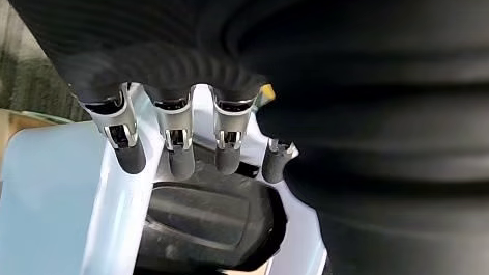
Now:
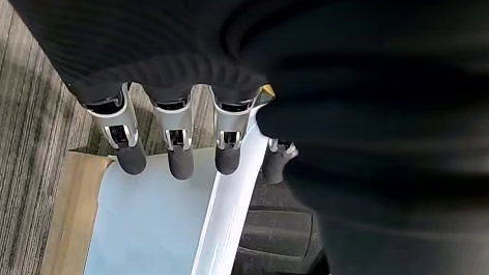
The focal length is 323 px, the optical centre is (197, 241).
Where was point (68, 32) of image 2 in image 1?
on the gripper
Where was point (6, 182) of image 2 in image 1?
out of view
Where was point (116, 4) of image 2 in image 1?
on the gripper
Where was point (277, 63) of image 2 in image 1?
on the gripper
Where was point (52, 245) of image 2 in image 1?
out of view
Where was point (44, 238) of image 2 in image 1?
out of view
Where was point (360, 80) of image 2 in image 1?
on the gripper
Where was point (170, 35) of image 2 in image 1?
on the gripper
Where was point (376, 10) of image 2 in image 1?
on the gripper
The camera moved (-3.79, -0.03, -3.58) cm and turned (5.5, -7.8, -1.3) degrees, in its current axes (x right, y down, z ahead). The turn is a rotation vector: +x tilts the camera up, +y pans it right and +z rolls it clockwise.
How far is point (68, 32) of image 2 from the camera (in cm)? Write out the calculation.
In image 1: it moves with the camera, so can't triangulate
Estimated depth ≈ 6.8 cm
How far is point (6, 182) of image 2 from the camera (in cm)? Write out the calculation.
In image 1: out of view, so can't triangulate
Estimated depth ≈ 56.3 cm
